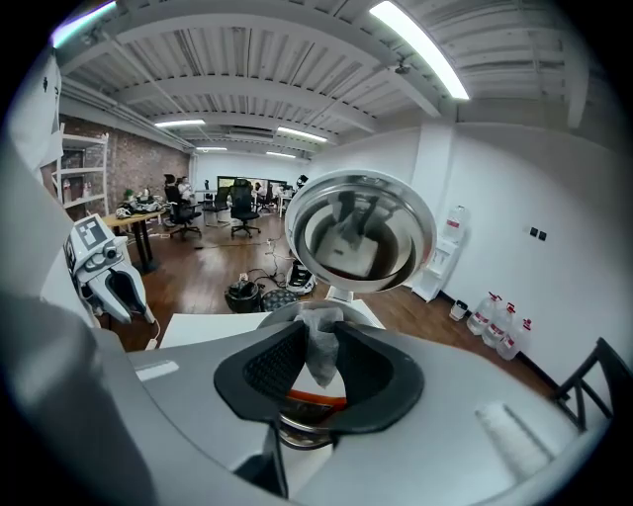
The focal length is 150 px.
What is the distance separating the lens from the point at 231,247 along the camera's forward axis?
7.901ft

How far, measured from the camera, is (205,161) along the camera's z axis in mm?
4304

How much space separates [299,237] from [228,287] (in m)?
1.24

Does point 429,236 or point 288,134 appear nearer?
point 429,236

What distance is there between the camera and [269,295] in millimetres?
1238

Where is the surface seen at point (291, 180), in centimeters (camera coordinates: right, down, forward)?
(-102.9, -261.4, 524.3)

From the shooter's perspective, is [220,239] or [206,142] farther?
[206,142]

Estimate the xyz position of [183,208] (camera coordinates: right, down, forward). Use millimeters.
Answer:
(-2620, -814, 2246)

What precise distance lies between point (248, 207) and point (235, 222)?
883 mm

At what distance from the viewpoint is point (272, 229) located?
3.64 meters

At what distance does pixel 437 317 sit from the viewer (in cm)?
146.9

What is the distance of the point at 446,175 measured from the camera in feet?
5.13

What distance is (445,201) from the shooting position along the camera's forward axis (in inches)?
68.92

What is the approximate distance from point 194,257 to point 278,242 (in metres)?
1.53

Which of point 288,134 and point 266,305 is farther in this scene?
point 288,134

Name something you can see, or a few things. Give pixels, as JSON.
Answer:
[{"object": "mirror-like lid", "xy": [361, 232]}, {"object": "small grey tea bag", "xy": [319, 349]}]

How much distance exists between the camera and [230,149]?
4319 mm

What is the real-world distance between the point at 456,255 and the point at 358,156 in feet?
10.20
